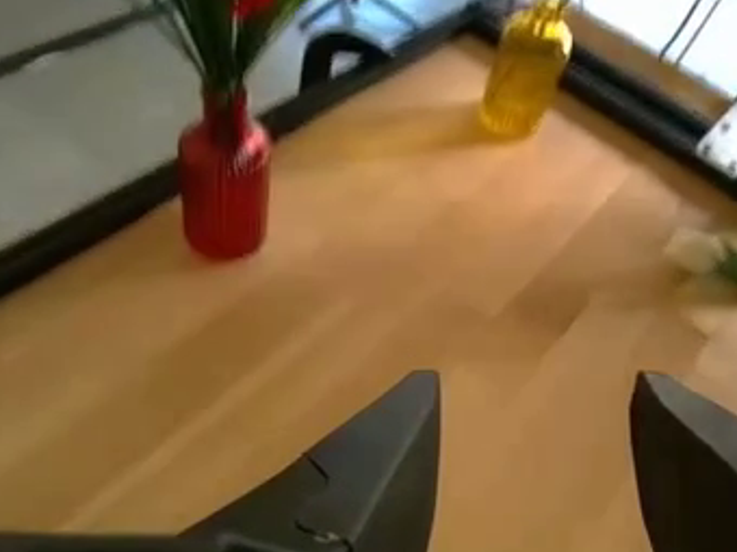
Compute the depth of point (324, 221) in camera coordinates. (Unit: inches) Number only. 22.1
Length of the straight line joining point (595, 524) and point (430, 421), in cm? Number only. 38.8
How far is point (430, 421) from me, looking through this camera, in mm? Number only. 94
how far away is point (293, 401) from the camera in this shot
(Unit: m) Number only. 0.457
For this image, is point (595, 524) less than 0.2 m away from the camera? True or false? false
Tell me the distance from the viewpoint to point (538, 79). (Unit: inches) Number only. 24.7
